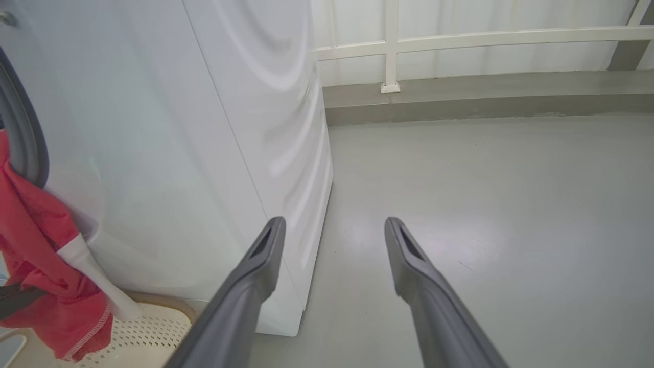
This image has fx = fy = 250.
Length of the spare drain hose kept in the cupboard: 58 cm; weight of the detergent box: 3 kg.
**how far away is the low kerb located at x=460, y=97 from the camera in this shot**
approximately 86.3 centimetres

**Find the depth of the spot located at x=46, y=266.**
approximately 24.0 centimetres

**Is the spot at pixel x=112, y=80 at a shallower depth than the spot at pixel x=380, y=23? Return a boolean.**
true

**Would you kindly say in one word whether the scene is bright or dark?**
Bright

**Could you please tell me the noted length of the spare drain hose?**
The spare drain hose is noted as 58 cm long.

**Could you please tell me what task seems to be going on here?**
Laundry seems to be being moved between a washing machine and a basket.

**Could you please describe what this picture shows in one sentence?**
A two-fingered gripper is held over a smooth grey floor beside a white front-loading machine, with red and white fabric hanging over a cream basket at the left and a pale railing in the background.

